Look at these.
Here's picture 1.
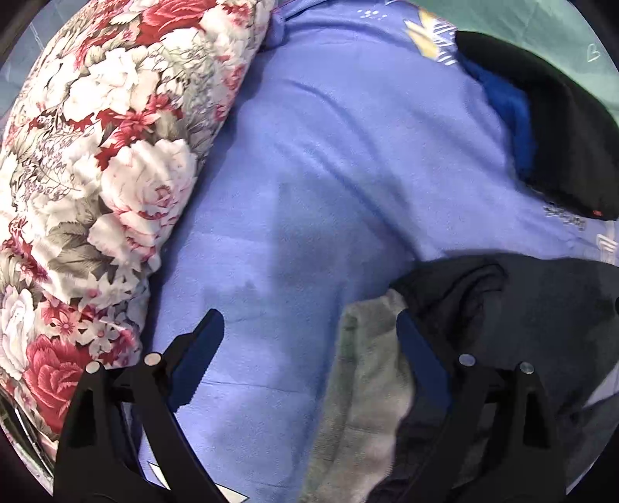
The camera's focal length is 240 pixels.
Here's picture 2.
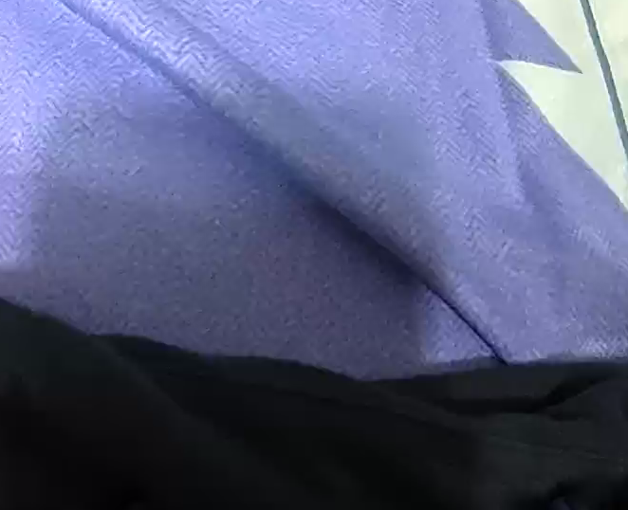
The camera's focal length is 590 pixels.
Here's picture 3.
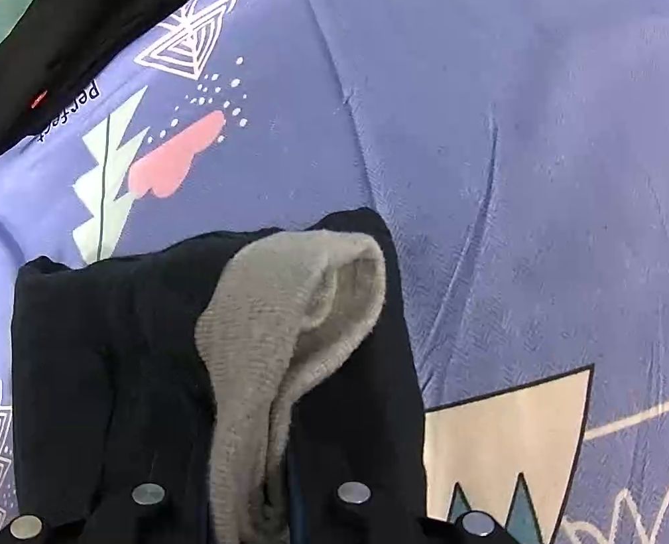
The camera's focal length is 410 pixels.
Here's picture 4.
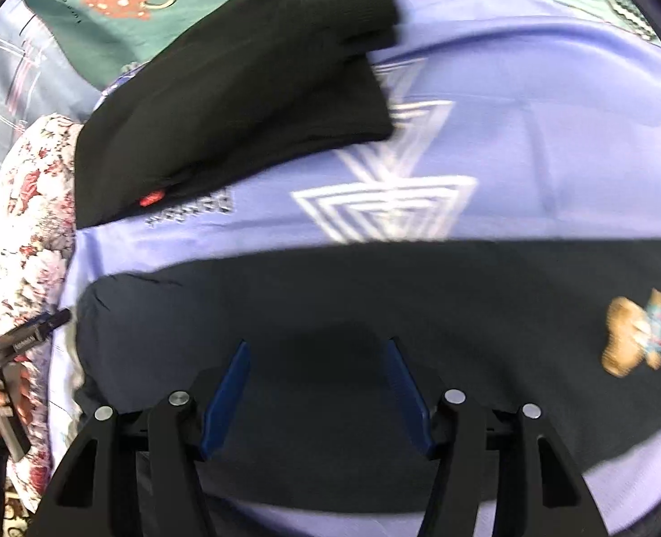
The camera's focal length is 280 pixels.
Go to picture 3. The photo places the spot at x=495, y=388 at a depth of 13.8 centimeters.
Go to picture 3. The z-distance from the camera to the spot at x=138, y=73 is 30.0 centimeters.
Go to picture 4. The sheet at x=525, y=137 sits 14.1 centimeters from the camera.
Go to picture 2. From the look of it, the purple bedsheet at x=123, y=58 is 14.6 centimeters from the camera.
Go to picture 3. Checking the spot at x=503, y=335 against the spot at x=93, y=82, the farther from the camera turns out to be the spot at x=93, y=82.
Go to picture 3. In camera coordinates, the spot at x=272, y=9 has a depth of 24.9 centimeters.
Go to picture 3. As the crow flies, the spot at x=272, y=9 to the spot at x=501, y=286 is 23.9 centimeters.
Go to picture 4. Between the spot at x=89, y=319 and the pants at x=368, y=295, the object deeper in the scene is the spot at x=89, y=319.
